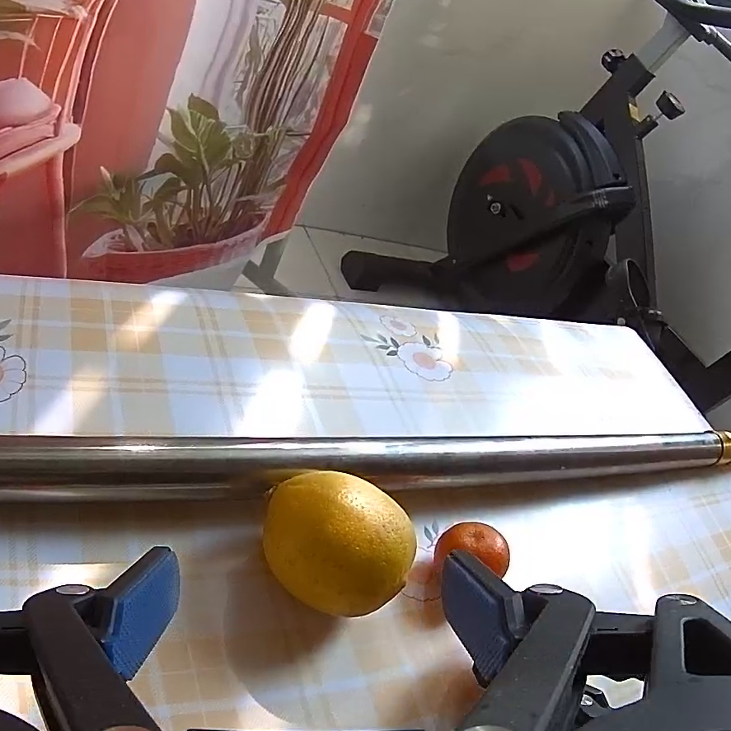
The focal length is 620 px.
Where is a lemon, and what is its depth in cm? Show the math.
Location: (339, 542)
Endpoints: (265, 519), (409, 567)
Apparent size = √((409 - 265)² + (567 - 519)²) = 152 px
Real size ≈ 5.9 cm
Depth = focal length × real size / apparent size = 620 × 5.9 / 152 = 24.1 cm
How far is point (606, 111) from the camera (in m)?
0.992
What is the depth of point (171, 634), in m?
0.223
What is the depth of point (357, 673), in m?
0.238
